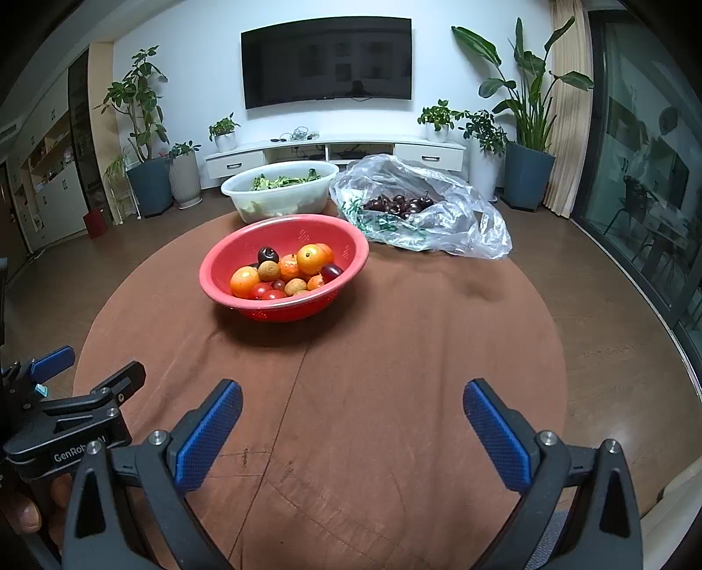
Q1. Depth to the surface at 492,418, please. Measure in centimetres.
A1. 7.9 cm

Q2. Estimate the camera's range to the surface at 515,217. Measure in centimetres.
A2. 168.8 cm

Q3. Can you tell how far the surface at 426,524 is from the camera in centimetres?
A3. 13.3 cm

